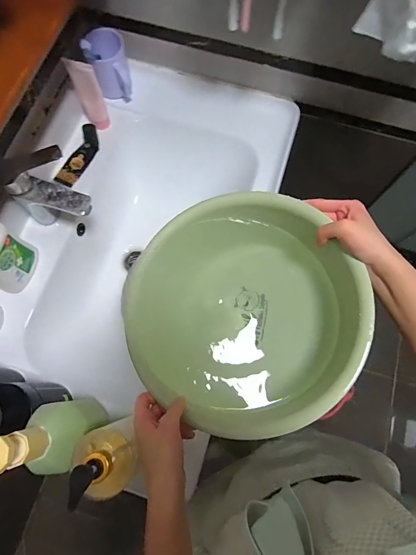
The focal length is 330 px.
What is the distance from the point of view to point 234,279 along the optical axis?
1.642ft

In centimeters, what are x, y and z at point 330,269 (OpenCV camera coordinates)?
(17.4, -1.2, 46.4)

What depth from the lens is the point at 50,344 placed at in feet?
2.212

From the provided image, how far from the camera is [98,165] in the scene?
0.726 m

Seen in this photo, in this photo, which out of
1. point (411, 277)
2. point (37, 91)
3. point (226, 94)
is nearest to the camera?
point (411, 277)

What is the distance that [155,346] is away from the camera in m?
0.467

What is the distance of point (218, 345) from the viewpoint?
19.42 inches

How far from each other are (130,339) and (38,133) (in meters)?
0.497

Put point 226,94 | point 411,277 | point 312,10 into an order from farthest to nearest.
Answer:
point 226,94 > point 312,10 > point 411,277

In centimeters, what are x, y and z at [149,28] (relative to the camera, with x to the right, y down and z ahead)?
(-12.4, -52.8, 69.2)

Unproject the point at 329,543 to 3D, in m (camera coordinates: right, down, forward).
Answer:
(0.096, 0.211, 0.259)

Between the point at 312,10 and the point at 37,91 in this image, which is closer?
the point at 312,10

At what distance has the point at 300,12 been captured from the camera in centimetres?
58.6

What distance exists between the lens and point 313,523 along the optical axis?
0.289m

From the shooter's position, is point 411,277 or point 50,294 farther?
point 50,294

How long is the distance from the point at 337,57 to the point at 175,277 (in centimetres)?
54.3

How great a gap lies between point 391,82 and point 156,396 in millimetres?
744

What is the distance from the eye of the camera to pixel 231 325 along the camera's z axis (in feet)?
1.641

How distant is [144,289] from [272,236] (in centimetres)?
20.0

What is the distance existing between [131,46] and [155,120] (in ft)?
0.708

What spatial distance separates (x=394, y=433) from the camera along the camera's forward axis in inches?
20.89

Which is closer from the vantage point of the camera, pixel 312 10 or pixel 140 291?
pixel 140 291

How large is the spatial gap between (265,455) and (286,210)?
37.1 cm
